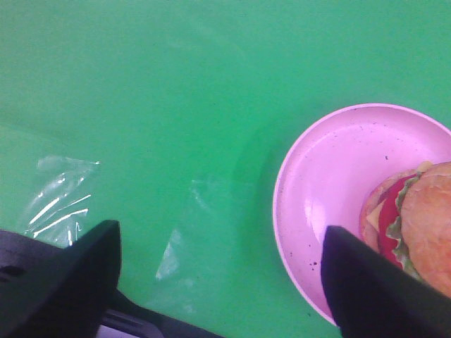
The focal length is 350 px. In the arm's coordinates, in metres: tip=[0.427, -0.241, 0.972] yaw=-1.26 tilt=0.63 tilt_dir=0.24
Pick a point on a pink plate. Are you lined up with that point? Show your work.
Pink plate: pixel (359, 144)
Where the gripper would land if it went straight down: (208, 249)
Error right in the picture ≈ 0.151 m
Error up in the picture ≈ 0.103 m
Picture right, in the arm's axes = (cos(yaw), sin(yaw)) = (cos(-1.26), sin(-1.26)) = (0.306, -0.952)
Picture up, in the arm's axes = (-sin(yaw), cos(yaw)) = (0.952, 0.306)
Move = error right × picture right + error up × picture up = 0.151 × (0.306, -0.952) + 0.103 × (0.952, 0.306) = (0.144, -0.112) m
Goal = tip + move = (0.427, -0.241) + (0.144, -0.112) = (0.571, -0.353) m
Distance to move = √(0.144² + (-0.112)²) = 0.182 m
Lined up (within 0.02 m)? 0.182 ≥ 0.02, so no
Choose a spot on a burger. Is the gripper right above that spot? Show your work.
Burger: pixel (406, 213)
Where the gripper would land if it went straight down: (208, 249)
Error right in the picture ≈ 0.152 m
Error up in the picture ≈ 0.029 m
Picture right, in the arm's axes = (cos(yaw), sin(yaw)) = (cos(-1.26), sin(-1.26)) = (0.306, -0.952)
Picture up, in the arm's axes = (-sin(yaw), cos(yaw)) = (0.952, 0.306)
Move = error right × picture right + error up × picture up = 0.152 × (0.306, -0.952) + 0.029 × (0.952, 0.306) = (0.074, -0.136) m
Goal = tip + move = (0.427, -0.241) + (0.074, -0.136) = (0.501, -0.377) m
Distance to move = √(0.074² + (-0.136)²) = 0.155 m
Lined up (within 0.02 m)? 0.155 ≥ 0.02, so no
